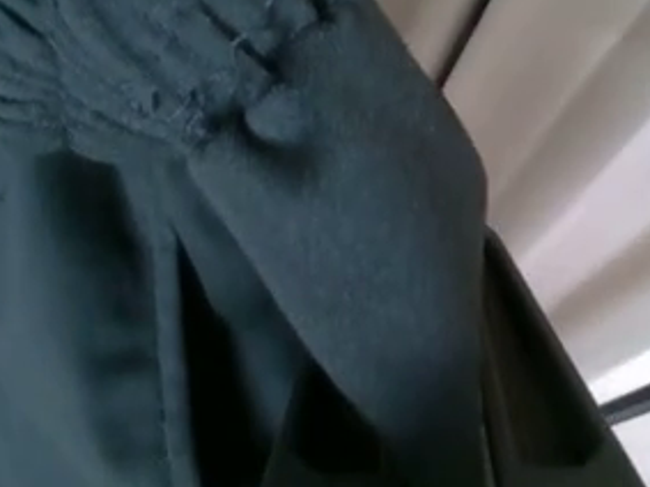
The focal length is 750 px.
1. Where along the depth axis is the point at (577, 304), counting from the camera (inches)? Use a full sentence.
From the lens, the point at (577, 304) is about 38.7 in away.
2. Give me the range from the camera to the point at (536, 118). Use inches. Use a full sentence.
Looking through the camera, the point at (536, 118) is about 31.3 in away.
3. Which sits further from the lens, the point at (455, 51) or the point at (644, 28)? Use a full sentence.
Between the point at (644, 28) and the point at (455, 51), the one lying at greater depth is the point at (455, 51).
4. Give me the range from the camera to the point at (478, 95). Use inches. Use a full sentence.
The z-distance from the camera to the point at (478, 95) is 32.3 in.
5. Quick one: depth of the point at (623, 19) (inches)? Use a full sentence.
The camera sees the point at (623, 19) at a depth of 24.7 in.
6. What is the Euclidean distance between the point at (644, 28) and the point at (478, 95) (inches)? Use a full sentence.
The Euclidean distance from the point at (644, 28) to the point at (478, 95) measures 8.8 in.
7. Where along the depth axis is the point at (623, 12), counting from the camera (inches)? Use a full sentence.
The depth at the point at (623, 12) is 24.4 in.
